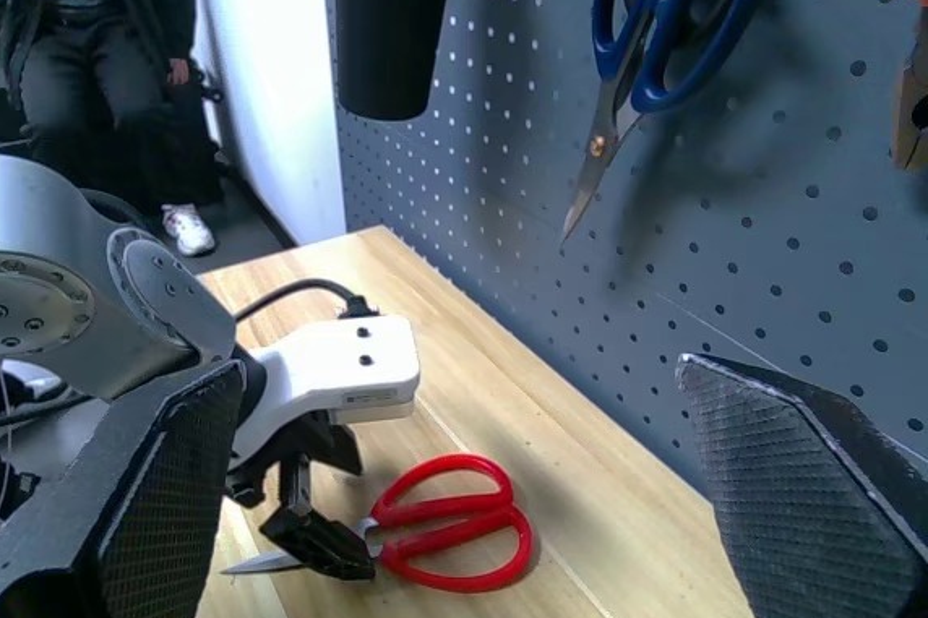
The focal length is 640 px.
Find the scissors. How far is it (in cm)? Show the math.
Pixel: (485, 513)
Endpoints: (383, 565), (513, 499)
Span in the image = √((513 − 383)² + (565 − 499)²) = 146 px
Real span ≈ 8.3 cm
Distance = focal length × real span / span in the image = 640 × 8.3 / 146 = 36.4 cm
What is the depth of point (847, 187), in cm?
25.4
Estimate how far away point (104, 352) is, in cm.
23.8
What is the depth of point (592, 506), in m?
0.36
